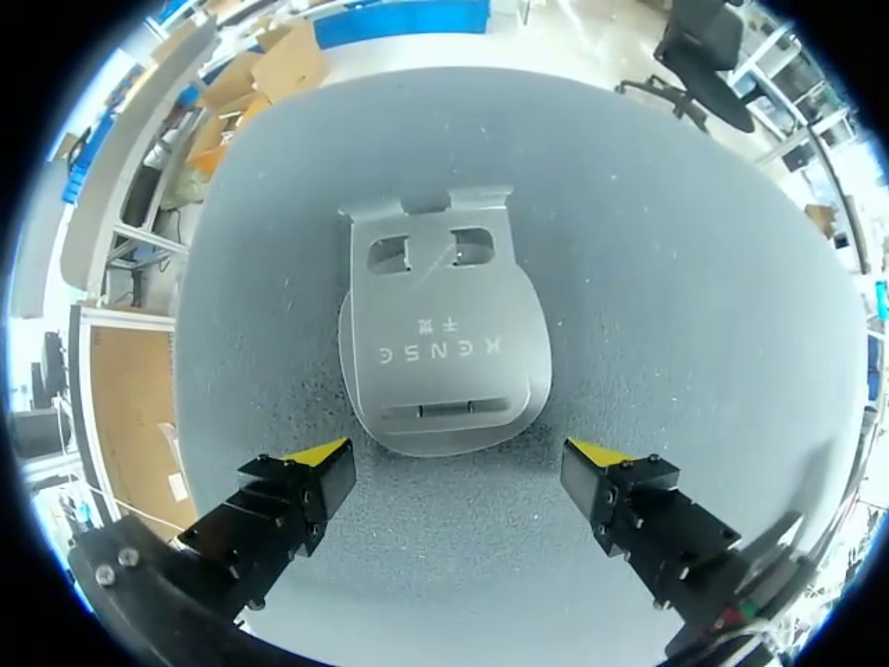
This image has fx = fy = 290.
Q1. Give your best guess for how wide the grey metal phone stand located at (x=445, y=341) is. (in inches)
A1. 3.4 inches

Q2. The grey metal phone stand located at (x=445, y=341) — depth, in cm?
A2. 9.7 centimeters

